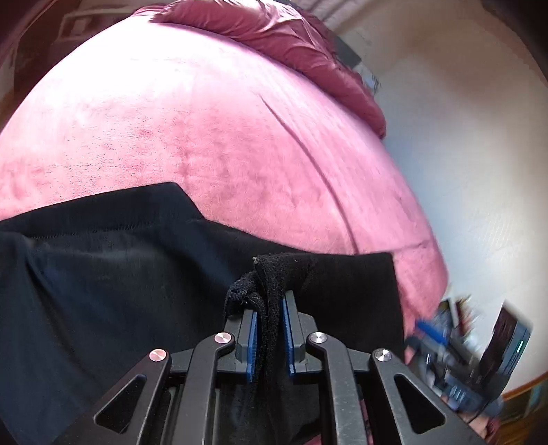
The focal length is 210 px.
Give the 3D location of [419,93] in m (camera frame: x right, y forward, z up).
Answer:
(1.503, 1.519, 1.372)

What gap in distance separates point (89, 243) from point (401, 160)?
7.337 ft

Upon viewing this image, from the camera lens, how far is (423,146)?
156.8 centimetres

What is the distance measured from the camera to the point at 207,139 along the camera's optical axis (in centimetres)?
26.2

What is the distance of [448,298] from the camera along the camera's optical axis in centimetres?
124.5

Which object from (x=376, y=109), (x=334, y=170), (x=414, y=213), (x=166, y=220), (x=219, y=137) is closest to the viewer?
(x=166, y=220)

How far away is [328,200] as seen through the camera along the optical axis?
35.9 cm

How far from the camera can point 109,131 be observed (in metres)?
0.179

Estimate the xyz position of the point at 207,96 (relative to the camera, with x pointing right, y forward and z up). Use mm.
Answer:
(-114, 314, 222)

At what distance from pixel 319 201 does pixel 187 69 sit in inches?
15.03

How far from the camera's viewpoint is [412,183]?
166.8cm

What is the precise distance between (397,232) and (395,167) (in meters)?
0.777

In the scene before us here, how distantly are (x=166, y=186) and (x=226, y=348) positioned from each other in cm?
16.4

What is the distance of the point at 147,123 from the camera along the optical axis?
0.709 ft

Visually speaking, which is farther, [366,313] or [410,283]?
[410,283]

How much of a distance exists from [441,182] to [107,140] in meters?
2.117

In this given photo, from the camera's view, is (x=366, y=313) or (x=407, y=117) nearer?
(x=366, y=313)

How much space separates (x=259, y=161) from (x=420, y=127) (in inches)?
83.44

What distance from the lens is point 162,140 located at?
218mm

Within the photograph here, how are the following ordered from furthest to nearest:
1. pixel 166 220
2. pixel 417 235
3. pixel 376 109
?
pixel 376 109
pixel 417 235
pixel 166 220

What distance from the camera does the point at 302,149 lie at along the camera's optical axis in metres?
0.401

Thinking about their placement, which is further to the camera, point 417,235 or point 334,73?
point 334,73

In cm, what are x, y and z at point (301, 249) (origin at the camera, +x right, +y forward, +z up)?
(3.4, 25.9, -3.3)
